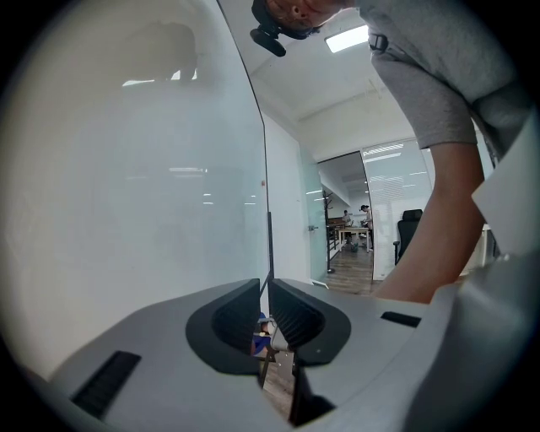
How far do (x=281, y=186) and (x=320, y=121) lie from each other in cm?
219.7

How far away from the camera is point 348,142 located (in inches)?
81.55

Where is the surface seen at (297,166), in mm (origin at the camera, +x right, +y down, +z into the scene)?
(469, -793, 1956)

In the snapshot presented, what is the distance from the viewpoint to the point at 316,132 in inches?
96.20

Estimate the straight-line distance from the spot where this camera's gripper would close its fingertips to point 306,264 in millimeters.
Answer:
1837

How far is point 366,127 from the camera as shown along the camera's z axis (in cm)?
180.8

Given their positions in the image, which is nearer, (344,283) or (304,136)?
(344,283)

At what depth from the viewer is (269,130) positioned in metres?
1.523

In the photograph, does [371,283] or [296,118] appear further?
[296,118]

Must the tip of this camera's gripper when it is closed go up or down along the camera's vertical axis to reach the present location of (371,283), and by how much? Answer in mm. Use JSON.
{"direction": "down", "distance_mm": 1116}

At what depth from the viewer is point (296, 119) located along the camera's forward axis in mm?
2529

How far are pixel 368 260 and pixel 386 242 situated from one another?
134.8 centimetres

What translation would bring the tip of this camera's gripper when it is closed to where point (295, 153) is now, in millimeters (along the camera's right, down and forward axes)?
(455, -1113, 1894)

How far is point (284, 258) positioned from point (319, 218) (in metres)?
1.296

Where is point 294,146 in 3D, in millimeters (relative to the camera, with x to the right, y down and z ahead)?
(440, -1189, 2004)

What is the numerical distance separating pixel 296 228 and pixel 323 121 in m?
2.498

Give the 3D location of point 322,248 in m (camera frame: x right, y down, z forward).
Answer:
(1.048, 0.638, 2.305)

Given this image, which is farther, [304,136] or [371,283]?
[304,136]

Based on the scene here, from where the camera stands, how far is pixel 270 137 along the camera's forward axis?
1.519 m

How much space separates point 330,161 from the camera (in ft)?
8.177

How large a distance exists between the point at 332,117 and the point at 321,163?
1063 mm

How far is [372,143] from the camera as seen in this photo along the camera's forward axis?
180.1 cm

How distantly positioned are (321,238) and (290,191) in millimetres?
1247

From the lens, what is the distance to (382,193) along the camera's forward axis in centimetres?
184.5
